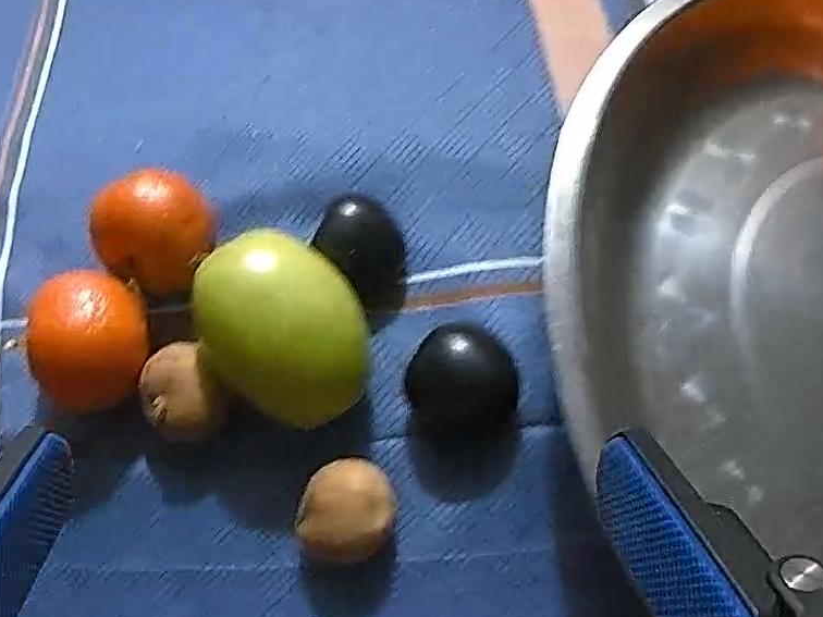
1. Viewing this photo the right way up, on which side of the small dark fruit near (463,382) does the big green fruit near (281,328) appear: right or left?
Left
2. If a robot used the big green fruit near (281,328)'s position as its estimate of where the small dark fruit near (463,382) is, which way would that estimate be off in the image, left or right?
Left
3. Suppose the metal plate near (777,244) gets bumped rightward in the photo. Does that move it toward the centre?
No
